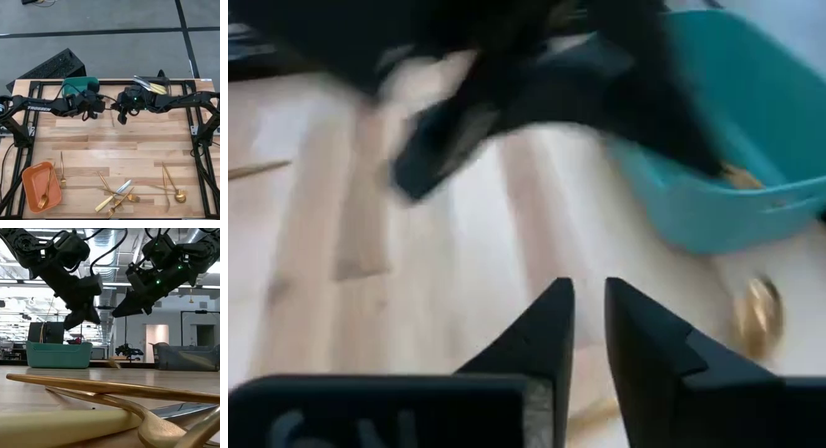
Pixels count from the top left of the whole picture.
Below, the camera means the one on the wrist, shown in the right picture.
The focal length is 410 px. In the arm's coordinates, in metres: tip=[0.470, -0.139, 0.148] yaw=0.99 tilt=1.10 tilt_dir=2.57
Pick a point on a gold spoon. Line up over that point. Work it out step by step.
Gold spoon: at (758, 310)
Going straight down, the gripper lands at: (579, 440)
Offset right in the image ≈ 0.117 m
Offset up in the image ≈ 0.075 m
Image right, in the arm's axes = (cos(yaw), sin(yaw)) = (cos(0.99), sin(0.99)) = (0.549, 0.836)
Image up, in the arm's axes = (-sin(yaw), cos(yaw)) = (-0.836, 0.549)
Move = offset right × image right + offset up × image up = 0.117 × (0.549, 0.836) + 0.075 × (-0.836, 0.549) = (0.002, 0.139) m
New position = tip + move = (0.470, -0.139) + (0.002, 0.139) = (0.472, 0.000) m
Length of the move = √(0.002² + 0.139²) = 0.139 m
Lined up already (within 0.02 m)? 0.139 ≥ 0.02, so no
